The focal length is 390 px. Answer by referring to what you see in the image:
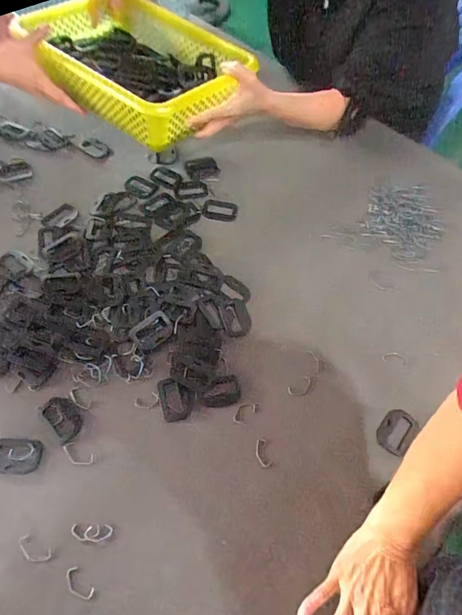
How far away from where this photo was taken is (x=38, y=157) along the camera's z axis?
727mm

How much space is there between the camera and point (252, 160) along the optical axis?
818mm

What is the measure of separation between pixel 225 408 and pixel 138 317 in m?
0.187

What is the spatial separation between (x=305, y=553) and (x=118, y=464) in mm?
251

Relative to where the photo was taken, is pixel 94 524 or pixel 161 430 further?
pixel 161 430

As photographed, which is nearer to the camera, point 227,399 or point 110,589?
point 110,589

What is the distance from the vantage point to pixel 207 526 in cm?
46.9

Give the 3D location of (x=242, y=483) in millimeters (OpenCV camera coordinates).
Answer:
(14, 225, 495)

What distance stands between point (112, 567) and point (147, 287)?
37.1 cm

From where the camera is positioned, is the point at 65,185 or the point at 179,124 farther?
the point at 65,185

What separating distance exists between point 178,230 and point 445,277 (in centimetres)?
46.1

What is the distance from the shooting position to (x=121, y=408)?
0.523 m

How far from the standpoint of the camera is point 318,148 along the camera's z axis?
81.1cm

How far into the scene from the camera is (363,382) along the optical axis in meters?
0.577

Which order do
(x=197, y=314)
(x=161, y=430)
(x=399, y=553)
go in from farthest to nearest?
(x=197, y=314) > (x=161, y=430) > (x=399, y=553)

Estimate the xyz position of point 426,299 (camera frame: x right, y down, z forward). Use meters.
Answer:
(0.321, -0.013, 0.656)

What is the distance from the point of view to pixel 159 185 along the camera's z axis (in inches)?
27.95

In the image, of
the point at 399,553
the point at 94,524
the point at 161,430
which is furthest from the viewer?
the point at 161,430

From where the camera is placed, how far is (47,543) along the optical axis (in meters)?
0.440

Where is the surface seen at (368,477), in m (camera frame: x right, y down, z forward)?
(0.176, 0.218, 0.503)

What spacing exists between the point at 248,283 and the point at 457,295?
347mm

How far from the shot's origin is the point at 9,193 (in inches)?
27.46

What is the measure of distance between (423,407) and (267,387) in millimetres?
219
